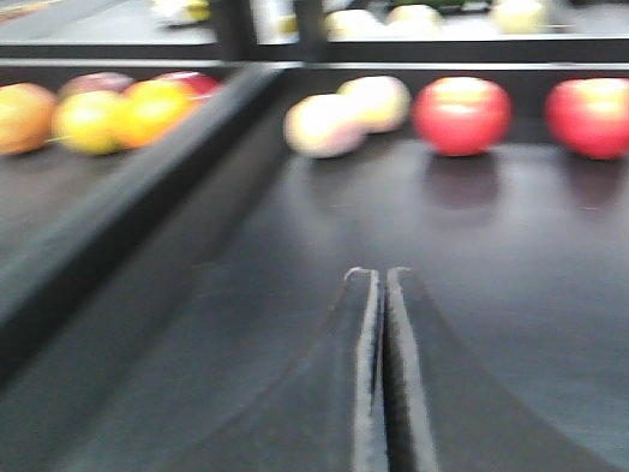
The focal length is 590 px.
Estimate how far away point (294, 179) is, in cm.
69.4
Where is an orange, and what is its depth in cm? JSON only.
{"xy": [28, 105], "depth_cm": 79.3}
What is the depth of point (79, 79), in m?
0.860
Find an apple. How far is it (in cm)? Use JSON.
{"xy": [601, 117], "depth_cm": 65.4}
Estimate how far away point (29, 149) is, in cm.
81.3
